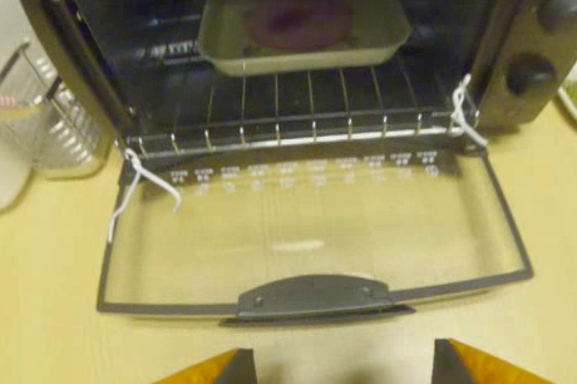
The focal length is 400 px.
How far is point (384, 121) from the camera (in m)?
0.268
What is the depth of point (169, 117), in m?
0.302
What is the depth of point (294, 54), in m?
0.280
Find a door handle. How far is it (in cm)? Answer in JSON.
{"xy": [315, 298], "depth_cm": 21.7}
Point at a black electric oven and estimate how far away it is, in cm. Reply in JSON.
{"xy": [534, 40], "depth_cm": 22.3}
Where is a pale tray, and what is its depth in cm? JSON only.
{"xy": [302, 21], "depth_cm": 30.8}
